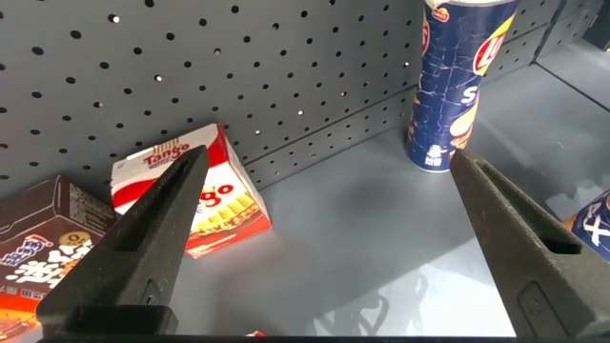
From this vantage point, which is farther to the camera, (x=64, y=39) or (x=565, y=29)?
(x=565, y=29)

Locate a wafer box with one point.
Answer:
(200,195)

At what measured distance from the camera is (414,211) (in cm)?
32.7

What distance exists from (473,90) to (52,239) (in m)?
0.393

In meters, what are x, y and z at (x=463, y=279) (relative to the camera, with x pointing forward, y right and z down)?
(0.282, 0.147, 0.095)

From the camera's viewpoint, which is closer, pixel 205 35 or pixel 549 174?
pixel 205 35

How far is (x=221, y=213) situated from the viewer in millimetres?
305

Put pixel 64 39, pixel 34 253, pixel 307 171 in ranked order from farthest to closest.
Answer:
pixel 307 171, pixel 34 253, pixel 64 39

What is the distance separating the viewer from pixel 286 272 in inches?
12.45

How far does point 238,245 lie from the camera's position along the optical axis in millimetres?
345

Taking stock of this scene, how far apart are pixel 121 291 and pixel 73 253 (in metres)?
0.273

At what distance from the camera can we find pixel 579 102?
0.372 meters

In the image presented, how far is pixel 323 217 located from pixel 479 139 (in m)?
0.208

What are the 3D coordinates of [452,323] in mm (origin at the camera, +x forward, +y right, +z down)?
(264, 128, 127)

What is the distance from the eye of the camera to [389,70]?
313 mm

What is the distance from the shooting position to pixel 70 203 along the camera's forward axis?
0.259m

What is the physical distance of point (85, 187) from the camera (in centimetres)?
28.7

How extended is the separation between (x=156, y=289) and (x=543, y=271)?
0.099 m
